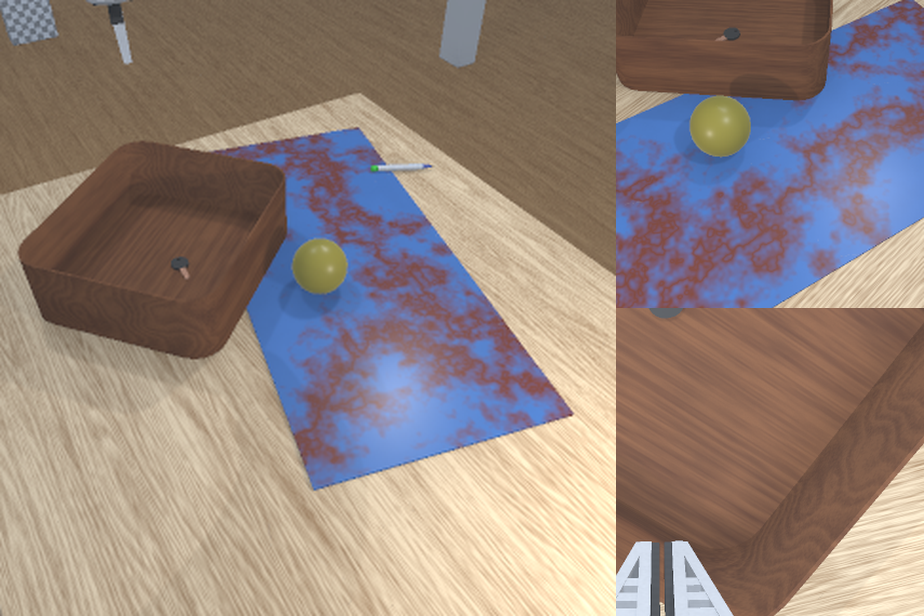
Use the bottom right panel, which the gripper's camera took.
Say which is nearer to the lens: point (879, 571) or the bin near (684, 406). the bin near (684, 406)
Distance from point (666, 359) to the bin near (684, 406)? around 3.2 cm
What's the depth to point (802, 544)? around 36.4 cm
